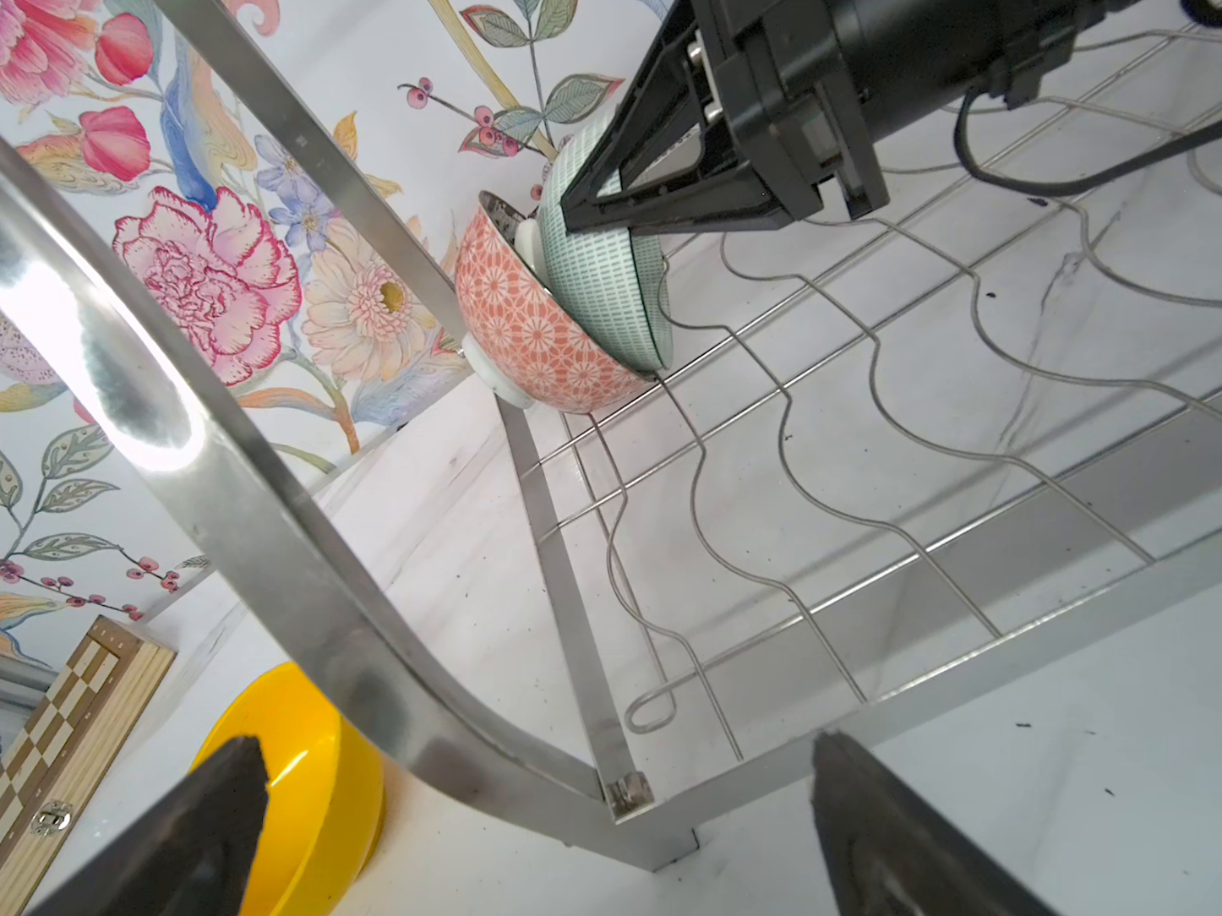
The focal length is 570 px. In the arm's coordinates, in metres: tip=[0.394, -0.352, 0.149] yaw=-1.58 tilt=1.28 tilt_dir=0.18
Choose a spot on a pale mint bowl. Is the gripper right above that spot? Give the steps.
Pale mint bowl: pixel (606, 278)
Where the gripper would land: (767, 893)
Error right in the image ≈ 0.015 m, after correcting for the viewing angle (in raw pixels, the point is left of the landing spot)
Error up in the image ≈ 0.174 m
Image right, in the arm's axes = (cos(yaw), sin(yaw)) = (cos(-1.58), sin(-1.58)) = (-0.009, -1.000)
Image up, in the arm's axes = (-sin(yaw), cos(yaw)) = (1.000, -0.009)
Move = error right × image right + error up × image up = 0.015 × (-0.009, -1.000) + 0.174 × (1.000, -0.009) = (0.174, -0.017) m
Goal = tip + move = (0.394, -0.352) + (0.174, -0.017) = (0.568, -0.369) m
Length of the move = √(0.174² + (-0.017)²) = 0.175 m
Lined up (within 0.02 m)? 0.175 ≥ 0.02, so no
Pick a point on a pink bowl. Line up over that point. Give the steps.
Pink bowl: pixel (526, 323)
Where the gripper would land: (767, 893)
Error right in the image ≈ -0.019 m
Error up in the image ≈ 0.166 m
Image right, in the arm's axes = (cos(yaw), sin(yaw)) = (cos(-1.58), sin(-1.58)) = (-0.009, -1.000)
Image up, in the arm's axes = (-sin(yaw), cos(yaw)) = (1.000, -0.009)
Move = error right × image right + error up × image up = -0.019 × (-0.009, -1.000) + 0.166 × (1.000, -0.009) = (0.166, 0.018) m
Goal = tip + move = (0.394, -0.352) + (0.166, 0.018) = (0.560, -0.334) m
Length of the move = √(0.166² + 0.018²) = 0.167 m
Already lined up (within 0.02 m)? 0.167 ≥ 0.02, so no
